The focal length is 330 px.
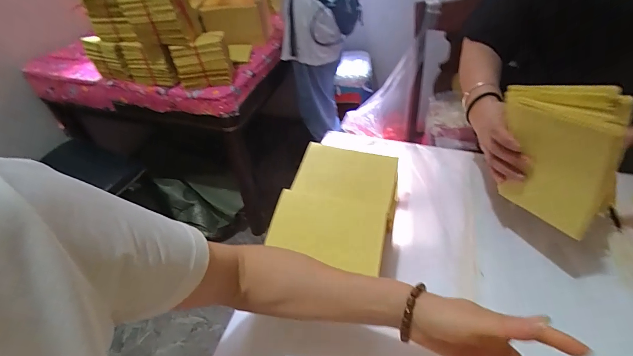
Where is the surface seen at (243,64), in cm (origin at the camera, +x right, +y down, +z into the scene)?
(-27.7, -42.9, 124.1)

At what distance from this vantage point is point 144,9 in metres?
0.978

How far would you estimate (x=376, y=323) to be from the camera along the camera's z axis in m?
0.332

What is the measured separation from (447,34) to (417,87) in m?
0.247

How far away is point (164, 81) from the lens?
115.0cm

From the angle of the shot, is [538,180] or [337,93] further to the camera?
[337,93]

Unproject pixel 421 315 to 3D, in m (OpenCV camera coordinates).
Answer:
(0.095, 0.124, 0.299)

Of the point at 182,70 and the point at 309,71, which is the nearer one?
the point at 182,70

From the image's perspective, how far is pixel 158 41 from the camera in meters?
1.054

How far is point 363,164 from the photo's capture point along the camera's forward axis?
0.553 meters

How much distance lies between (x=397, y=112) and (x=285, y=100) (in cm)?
51.8

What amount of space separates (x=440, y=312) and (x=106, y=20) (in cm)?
129.8

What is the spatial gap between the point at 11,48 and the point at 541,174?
1.997 m

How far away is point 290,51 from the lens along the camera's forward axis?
1.399 metres

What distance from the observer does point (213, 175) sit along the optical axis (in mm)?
2013

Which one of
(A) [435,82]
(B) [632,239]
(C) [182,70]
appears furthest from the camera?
(A) [435,82]

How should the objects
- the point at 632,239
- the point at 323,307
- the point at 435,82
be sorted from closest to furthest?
the point at 323,307, the point at 632,239, the point at 435,82

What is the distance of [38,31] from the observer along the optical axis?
4.255 ft

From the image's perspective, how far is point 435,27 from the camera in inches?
45.68

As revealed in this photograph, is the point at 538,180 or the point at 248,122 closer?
the point at 538,180

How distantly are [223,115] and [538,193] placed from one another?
3.182 ft

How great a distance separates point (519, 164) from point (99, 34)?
1331 mm

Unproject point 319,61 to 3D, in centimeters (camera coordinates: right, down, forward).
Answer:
(1.1, -47.4, 134.1)
